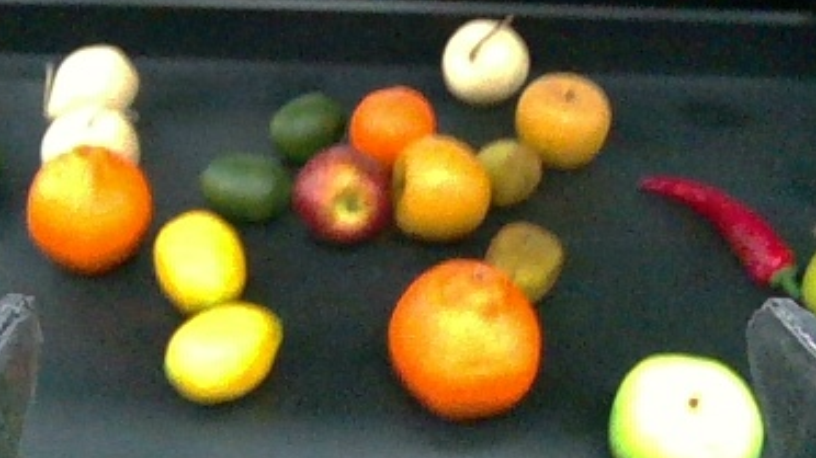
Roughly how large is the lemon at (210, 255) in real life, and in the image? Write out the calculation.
Actual size ≈ 6.9 cm
Opposite edges: (156, 273), (242, 246)
Size in pixels = √((242 − 156)² + (273 − 246)²) = 90 px
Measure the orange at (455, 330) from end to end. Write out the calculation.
Actual size ≈ 10.2 cm
Opposite edges: (411, 286), (522, 398)
Size in pixels = √((522 − 411)² + (398 − 286)²) = 158 px
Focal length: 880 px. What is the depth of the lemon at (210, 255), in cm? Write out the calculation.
Distance from the camera = focal length × actual size / size in pixels = 880 × 6.9 / 90 = 67.5 cm
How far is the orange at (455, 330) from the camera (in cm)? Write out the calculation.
Distance from the camera = focal length × actual size / size in pixels = 880 × 10.2 / 158 = 56.8 cm
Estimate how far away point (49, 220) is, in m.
0.69
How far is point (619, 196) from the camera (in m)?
0.82
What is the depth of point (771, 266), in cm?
69.2
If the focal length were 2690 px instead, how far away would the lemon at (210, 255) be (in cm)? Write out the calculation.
Distance from the camera = focal length × actual size / size in pixels = 2690 × 6.9 / 90 = 206.2 cm
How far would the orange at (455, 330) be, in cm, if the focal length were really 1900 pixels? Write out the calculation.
Distance from the camera = focal length × actual size / size in pixels = 1900 × 10.2 / 158 = 122.7 cm
